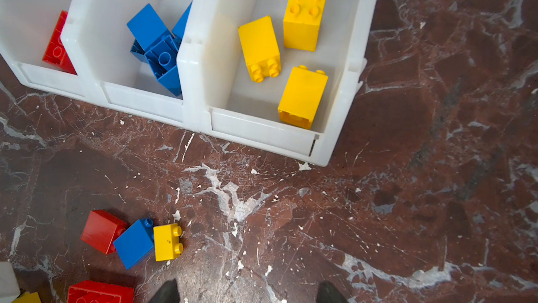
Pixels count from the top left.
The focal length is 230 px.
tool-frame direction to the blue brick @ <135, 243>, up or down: down
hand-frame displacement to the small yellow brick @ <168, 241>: left 7.4 centimetres; down 8.1 centimetres; forward 10.8 centimetres
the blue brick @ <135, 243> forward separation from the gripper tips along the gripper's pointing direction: 11.3 centimetres
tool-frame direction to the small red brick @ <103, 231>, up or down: down
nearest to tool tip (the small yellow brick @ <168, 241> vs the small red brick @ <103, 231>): the small yellow brick
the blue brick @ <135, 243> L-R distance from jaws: left 11.0 centimetres
